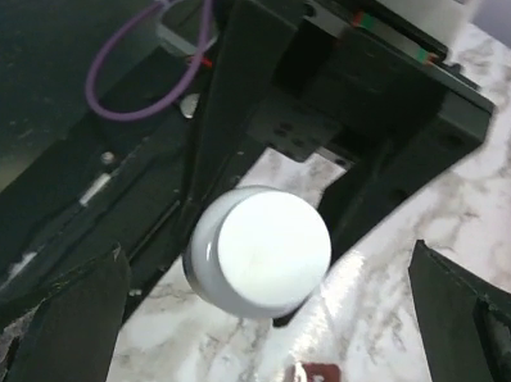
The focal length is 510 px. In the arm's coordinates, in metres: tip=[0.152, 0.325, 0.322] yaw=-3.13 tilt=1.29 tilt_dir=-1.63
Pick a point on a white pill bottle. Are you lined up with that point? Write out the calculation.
White pill bottle: pixel (259, 251)
Going straight down, the gripper lands at: (257, 276)
Error right in the picture ≈ 0.000 m
Error up in the picture ≈ 0.008 m
Picture right, in the arm's axes = (cos(yaw), sin(yaw)) = (cos(-3.13), sin(-3.13)) = (-1.000, -0.012)
Picture up, in the arm's axes = (-sin(yaw), cos(yaw)) = (0.012, -1.000)
Move = error right * picture right + error up * picture up = 0.000 * (-1.000, -0.012) + 0.008 * (0.012, -1.000) = (0.000, -0.008) m
New position = tip + move = (0.152, 0.325) + (0.000, -0.008) = (0.152, 0.317) m
Distance to move = sqrt(0.000^2 + (-0.008)^2) = 0.008 m
Lined up (within 0.02 m)? 0.008 < 0.02, so yes
